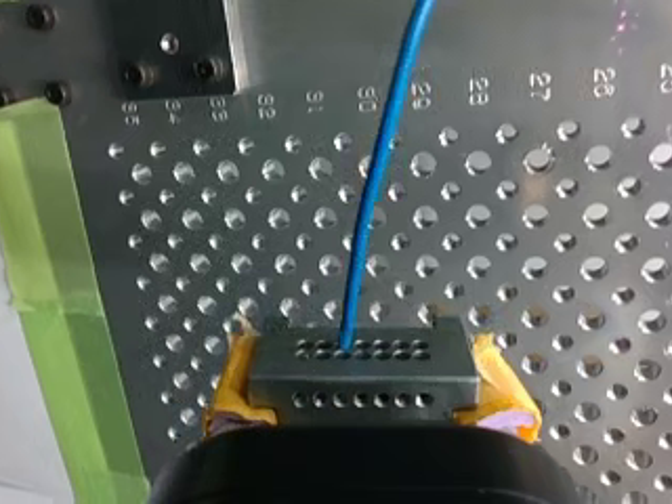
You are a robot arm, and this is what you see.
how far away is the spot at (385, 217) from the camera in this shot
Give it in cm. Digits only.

24.3

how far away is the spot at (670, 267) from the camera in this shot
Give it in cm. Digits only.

21.8

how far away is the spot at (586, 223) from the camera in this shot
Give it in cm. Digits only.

22.2

